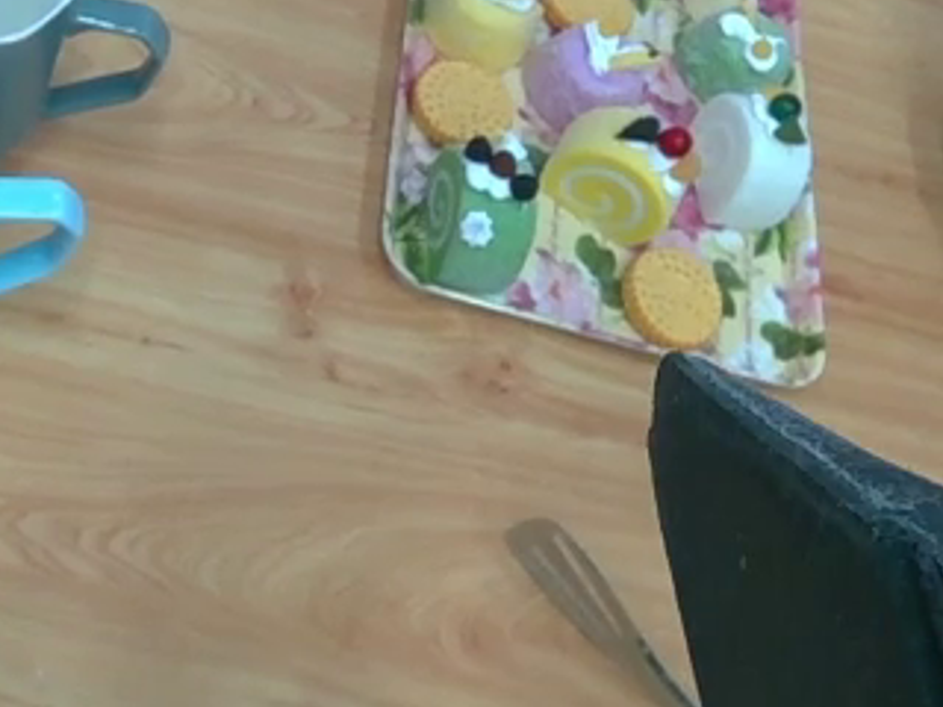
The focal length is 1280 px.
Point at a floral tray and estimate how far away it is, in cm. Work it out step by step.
Position in the image: (570, 125)
Opposite edges: (399, 71), (806, 120)
Apparent span = √((806 − 399)² + (120 − 71)²) = 410 px
Physical span ≈ 18.7 cm
Distance from the camera = focal length × physical span / apparent span = 1280 × 18.7 / 410 = 58.4 cm
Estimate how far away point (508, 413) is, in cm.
53.2
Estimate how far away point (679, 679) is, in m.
0.495
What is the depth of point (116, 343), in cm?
49.9
